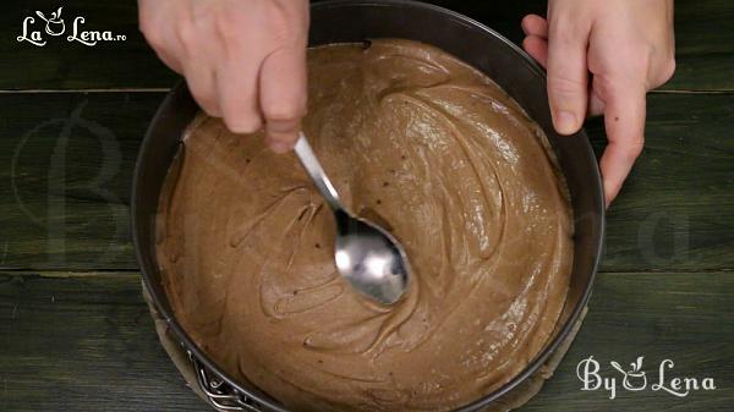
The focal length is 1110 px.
Question: Measure the metal spoon at (360, 242) to the spoon handle at (317, 172), straight line.
Answer: 5.3 centimetres

Question: Measure the point at (118, 273) to the point at (409, 18), straight line.
Answer: 23.6 centimetres

Question: Measure the point at (510, 103) to the point at (618, 53), straight line.
Answer: 11.2 centimetres

Question: camera to the metal spoon at (360, 242) distance pls
Answer: 64.3 centimetres

Question: camera to the spoon handle at (317, 172) distance pls
Answer: 61.7 centimetres

Question: At what distance from the camera does the point at (118, 273) appear?
Answer: 68.5 centimetres

Question: Camera-to-point at (510, 103) range?
Answer: 68.3 centimetres

Question: So how far away from us is the point at (409, 18) in this picture?
Answer: 66.2 centimetres

